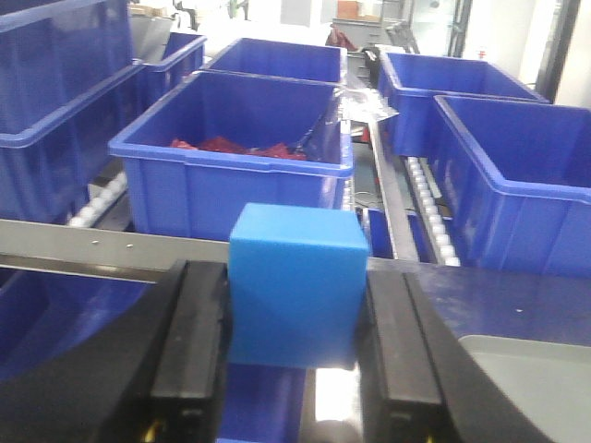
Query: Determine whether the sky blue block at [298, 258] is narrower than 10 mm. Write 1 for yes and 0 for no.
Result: 0
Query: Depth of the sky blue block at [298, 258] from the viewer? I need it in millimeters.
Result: 106 mm
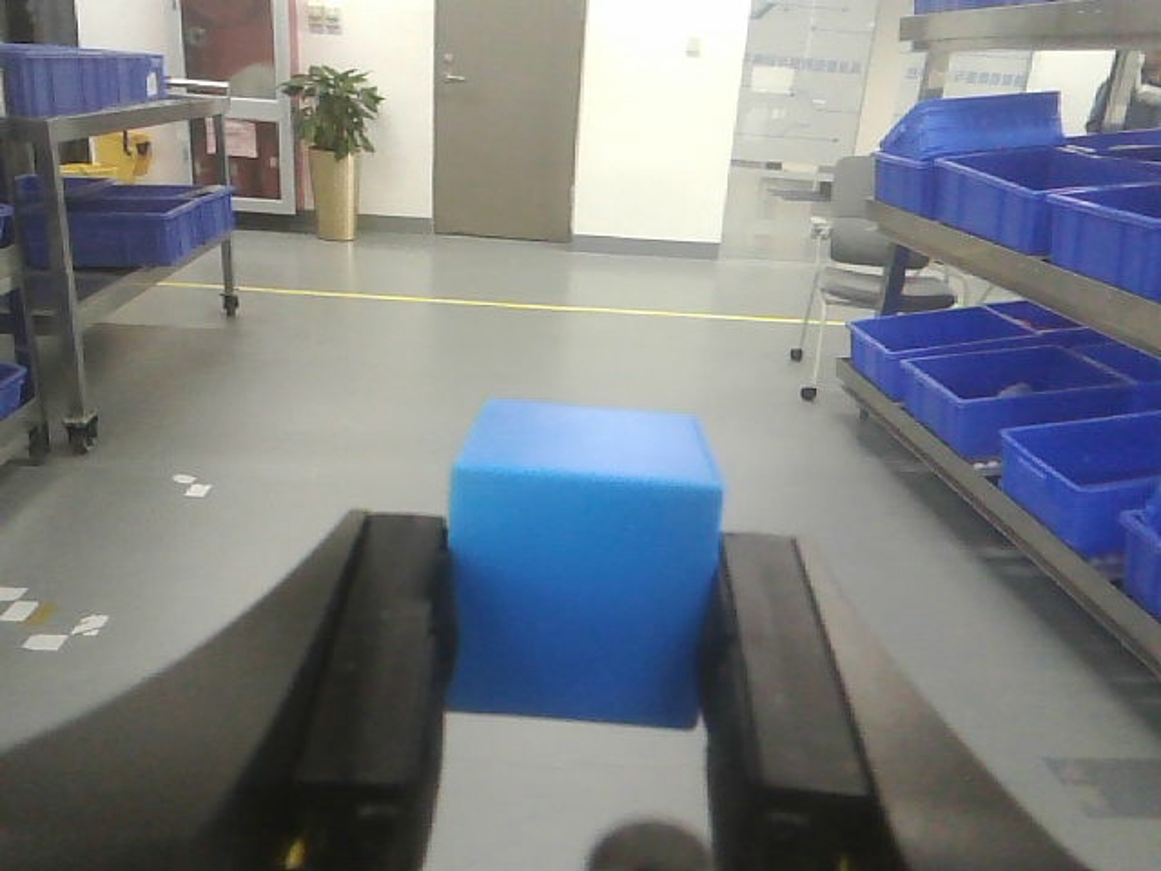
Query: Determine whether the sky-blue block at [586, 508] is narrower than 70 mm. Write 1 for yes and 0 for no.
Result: 1
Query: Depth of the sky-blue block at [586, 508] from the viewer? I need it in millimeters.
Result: 102 mm
